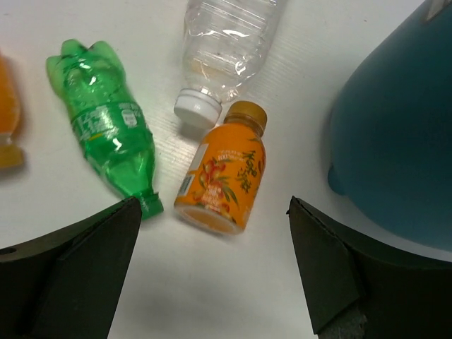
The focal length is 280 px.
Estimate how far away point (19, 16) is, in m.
0.271
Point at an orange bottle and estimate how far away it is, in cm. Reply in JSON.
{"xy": [217, 193], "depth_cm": 20.3}
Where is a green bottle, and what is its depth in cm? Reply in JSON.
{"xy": [87, 77], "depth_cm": 22.2}
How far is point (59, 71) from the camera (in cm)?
22.1
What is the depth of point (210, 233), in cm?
27.3
